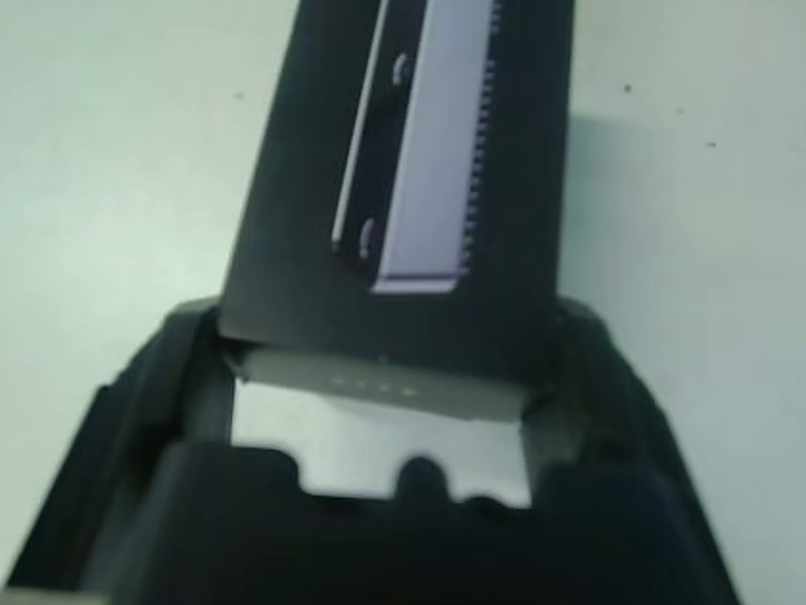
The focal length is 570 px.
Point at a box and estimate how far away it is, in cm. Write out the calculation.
Location: (394, 277)
Endpoints: (269, 121), (562, 162)
Apparent size = sqrt((562 - 269)^2 + (162 - 121)^2) = 296 px
Physical size: about 5.4 cm
Depth = focal length * physical size / apparent size = 570 * 5.4 / 296 = 10.4 cm
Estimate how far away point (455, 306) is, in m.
0.10
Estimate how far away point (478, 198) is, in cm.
9.9
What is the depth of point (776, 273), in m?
0.17
